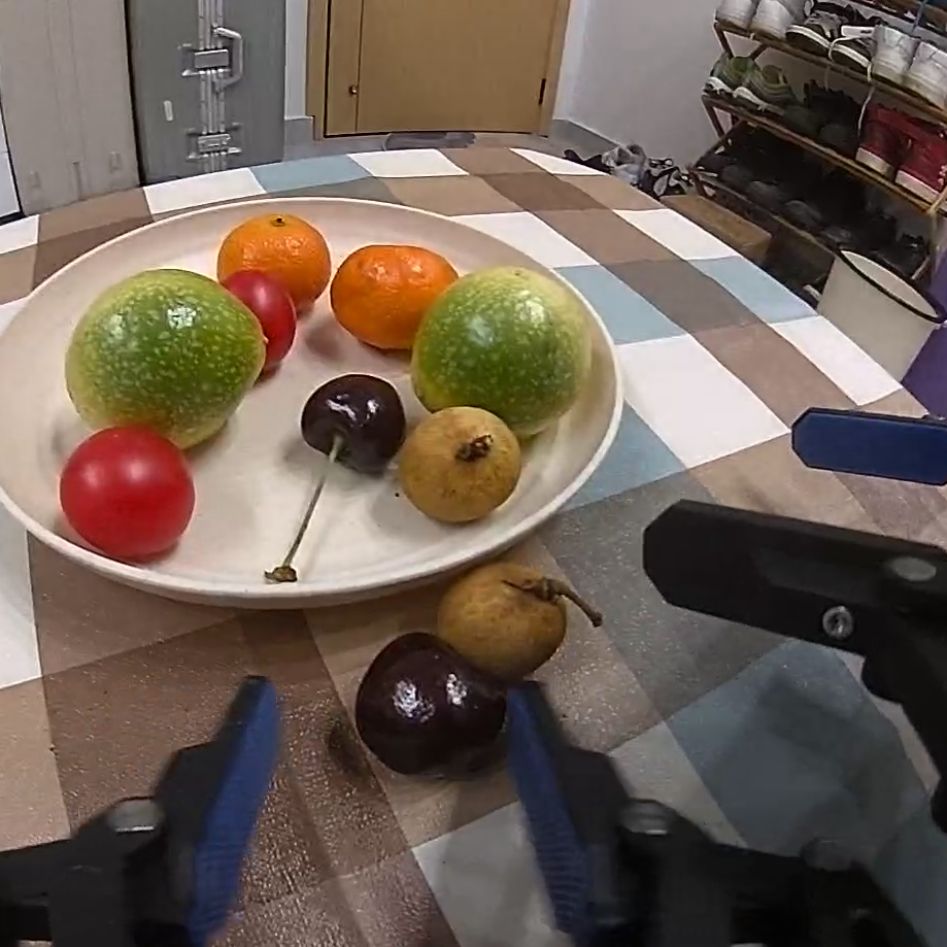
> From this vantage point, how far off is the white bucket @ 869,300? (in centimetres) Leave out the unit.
81.0
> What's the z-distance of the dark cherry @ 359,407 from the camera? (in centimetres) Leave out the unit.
15.7
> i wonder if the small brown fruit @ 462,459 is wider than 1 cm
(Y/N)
Y
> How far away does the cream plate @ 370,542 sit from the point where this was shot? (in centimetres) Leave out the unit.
15.7
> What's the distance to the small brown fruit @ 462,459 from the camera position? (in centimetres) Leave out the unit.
14.3
